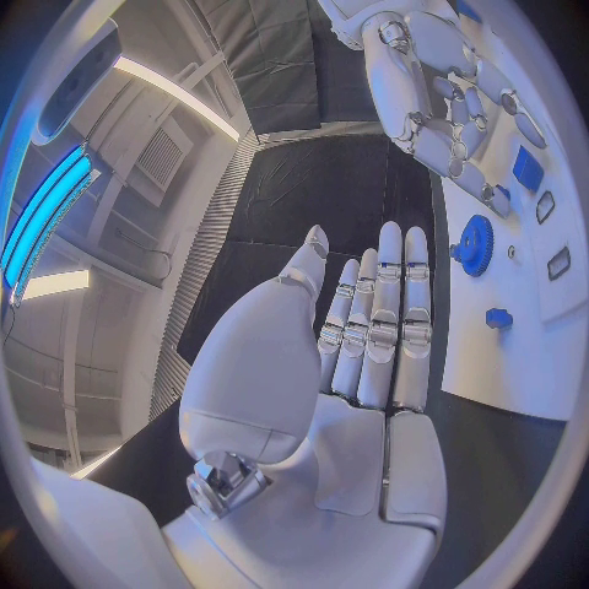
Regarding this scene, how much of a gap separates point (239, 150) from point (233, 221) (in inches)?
36.70

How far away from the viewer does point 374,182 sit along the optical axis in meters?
0.753

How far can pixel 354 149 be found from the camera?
0.873m

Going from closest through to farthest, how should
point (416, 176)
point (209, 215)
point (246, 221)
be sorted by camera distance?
1. point (416, 176)
2. point (246, 221)
3. point (209, 215)

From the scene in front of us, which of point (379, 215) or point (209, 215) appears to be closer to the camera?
point (379, 215)

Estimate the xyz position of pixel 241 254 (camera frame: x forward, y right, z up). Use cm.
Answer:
(101.4, -36.0, 21.5)

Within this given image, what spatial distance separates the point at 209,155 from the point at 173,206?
68.4 centimetres

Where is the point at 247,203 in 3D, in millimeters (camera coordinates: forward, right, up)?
(1129, -373, 556)

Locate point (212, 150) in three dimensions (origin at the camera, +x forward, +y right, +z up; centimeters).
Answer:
(165.5, -108.1, 149.8)

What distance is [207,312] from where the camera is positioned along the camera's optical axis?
100.7 cm

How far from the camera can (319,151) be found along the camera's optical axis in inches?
38.60

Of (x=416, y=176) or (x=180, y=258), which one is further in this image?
(x=180, y=258)

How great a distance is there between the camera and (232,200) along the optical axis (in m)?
1.266

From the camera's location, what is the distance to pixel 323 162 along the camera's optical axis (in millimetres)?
937

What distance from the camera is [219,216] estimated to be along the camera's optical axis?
4.258 ft

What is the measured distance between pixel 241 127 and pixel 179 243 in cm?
135.6

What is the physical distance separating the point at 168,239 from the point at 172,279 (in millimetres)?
418

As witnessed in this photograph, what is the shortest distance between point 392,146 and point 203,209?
5.677ft

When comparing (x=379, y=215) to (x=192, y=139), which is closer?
(x=379, y=215)

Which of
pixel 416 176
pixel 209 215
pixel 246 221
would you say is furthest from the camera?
pixel 209 215

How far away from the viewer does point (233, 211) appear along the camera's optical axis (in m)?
1.178

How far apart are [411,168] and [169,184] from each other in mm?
2561

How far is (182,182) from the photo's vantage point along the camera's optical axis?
5.269 ft
